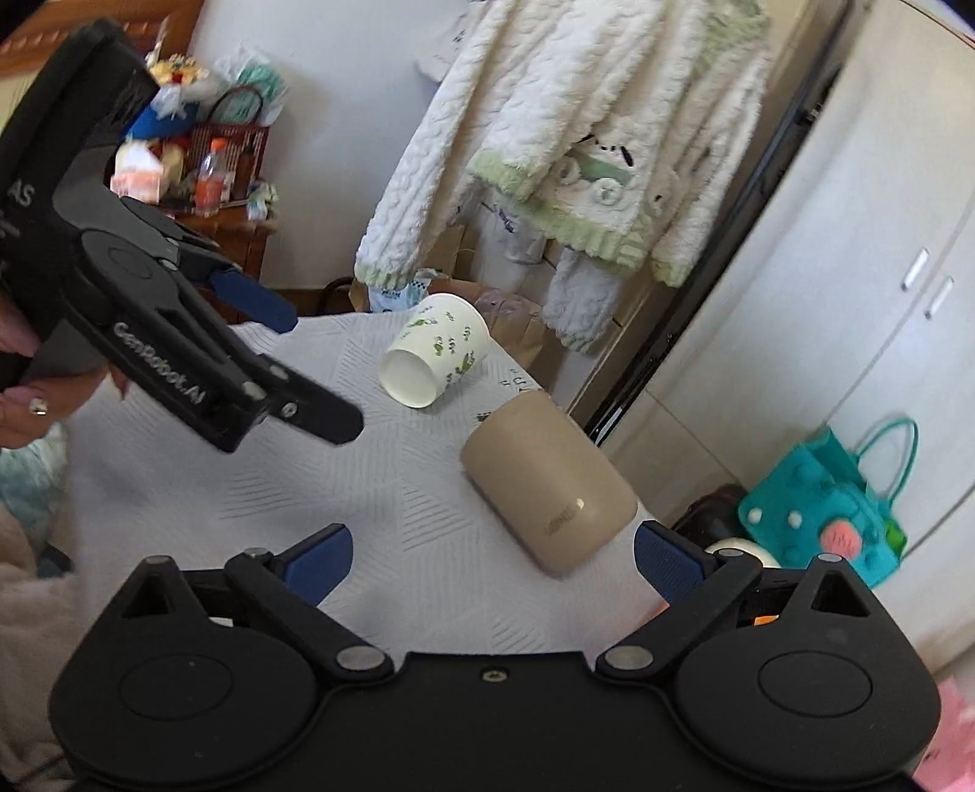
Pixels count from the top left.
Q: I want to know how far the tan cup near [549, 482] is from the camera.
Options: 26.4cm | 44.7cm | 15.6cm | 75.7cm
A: 26.4cm
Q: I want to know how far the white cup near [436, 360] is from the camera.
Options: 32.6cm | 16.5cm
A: 32.6cm
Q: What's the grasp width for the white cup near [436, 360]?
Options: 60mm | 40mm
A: 60mm
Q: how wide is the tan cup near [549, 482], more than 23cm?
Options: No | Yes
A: No
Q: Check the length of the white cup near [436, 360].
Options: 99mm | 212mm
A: 99mm
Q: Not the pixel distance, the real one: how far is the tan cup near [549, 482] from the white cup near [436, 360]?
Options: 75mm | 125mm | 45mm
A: 125mm
